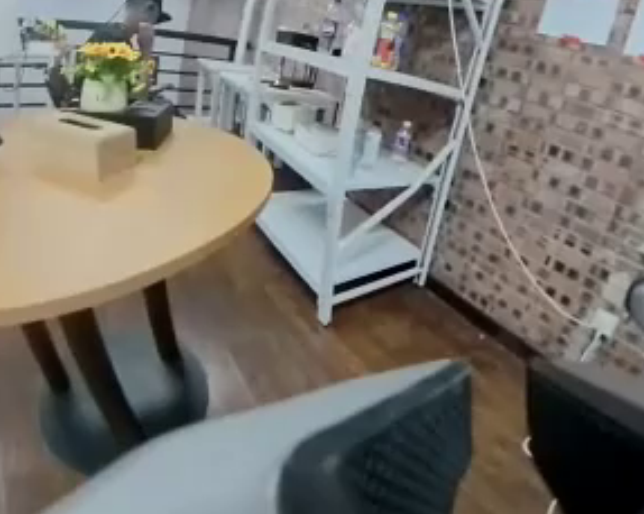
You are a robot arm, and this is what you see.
What's the camera's distance to point <485, 234>?

That's 127 cm.

I want to know how far point <490, 207> is from the camera.

Estimated at 122 cm.

How far is point <200, 301> from where the picture was taken?

Estimated at 146 cm.

Please report the distance between the lens and point <611, 277>.

Depth: 84 cm.

Tell me how far into the scene point <620, 10> sits, measured from the camera.

Roughly 59 cm.

Distance between point <620, 10> and point <200, 301> please

Roughly 187 cm in a straight line.

